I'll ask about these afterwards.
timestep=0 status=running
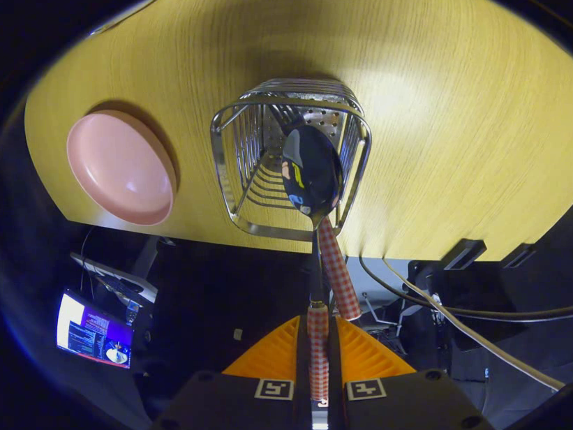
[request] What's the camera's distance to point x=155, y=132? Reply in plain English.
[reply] The depth is 8.6 inches.
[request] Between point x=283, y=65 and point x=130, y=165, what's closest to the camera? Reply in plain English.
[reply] I'd say point x=283, y=65.
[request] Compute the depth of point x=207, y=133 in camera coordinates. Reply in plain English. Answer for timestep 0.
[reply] Estimated at 8.5 inches.
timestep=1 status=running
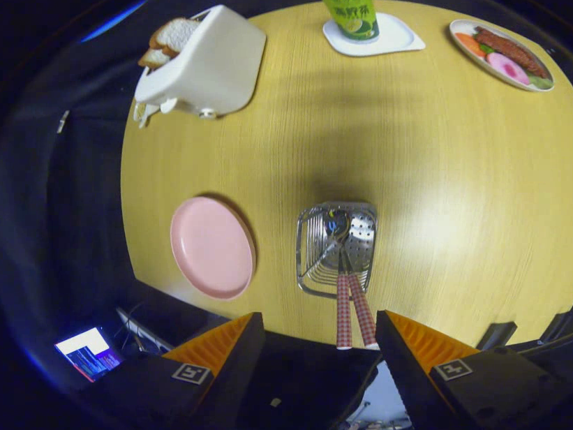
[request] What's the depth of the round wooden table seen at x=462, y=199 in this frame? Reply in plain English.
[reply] Looks like 8.8 inches.
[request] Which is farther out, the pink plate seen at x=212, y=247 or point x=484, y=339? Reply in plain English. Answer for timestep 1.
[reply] The pink plate seen at x=212, y=247.
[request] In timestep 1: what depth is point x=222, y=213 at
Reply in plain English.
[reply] About 15.3 inches from the camera.
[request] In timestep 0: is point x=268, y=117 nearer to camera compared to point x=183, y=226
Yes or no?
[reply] Yes
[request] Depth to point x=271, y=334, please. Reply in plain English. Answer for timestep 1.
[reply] The depth is 15.5 inches.
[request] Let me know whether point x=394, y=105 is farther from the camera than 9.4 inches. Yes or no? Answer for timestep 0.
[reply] No
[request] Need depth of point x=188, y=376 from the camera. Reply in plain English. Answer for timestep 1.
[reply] 2.3 inches or so.
